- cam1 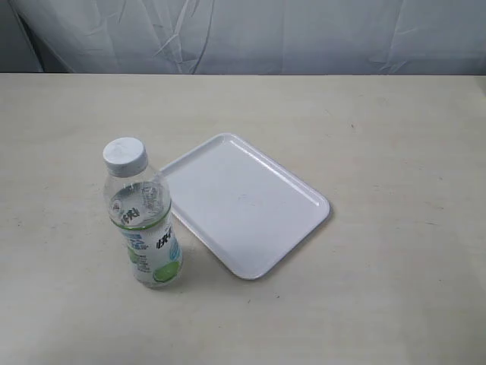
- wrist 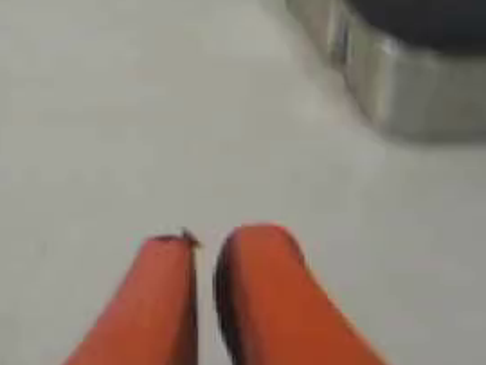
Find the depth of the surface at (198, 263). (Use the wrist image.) 41.2cm
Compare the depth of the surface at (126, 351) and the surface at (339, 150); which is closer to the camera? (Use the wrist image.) the surface at (126, 351)
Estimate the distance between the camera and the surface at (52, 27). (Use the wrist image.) 56.5cm
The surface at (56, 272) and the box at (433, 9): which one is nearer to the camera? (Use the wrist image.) the surface at (56, 272)
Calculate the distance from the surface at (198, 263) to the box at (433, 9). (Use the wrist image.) 20.2cm
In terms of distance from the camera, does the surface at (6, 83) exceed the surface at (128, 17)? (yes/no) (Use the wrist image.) no
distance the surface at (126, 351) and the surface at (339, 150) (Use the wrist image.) 41.6cm
